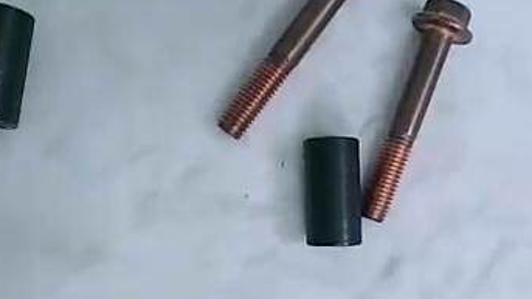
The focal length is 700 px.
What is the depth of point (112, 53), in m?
0.219
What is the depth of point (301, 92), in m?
0.232
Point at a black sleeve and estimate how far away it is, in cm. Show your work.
Position in the image: (334, 191)
Opposite edges: (332, 137), (332, 245)
Size in the image = 245 - 137 = 108 px
Real size: about 3.4 cm
Distance from the camera = focal length * real size / size in the image = 700 * 3.4 / 108 = 22.0 cm
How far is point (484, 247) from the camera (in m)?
0.246
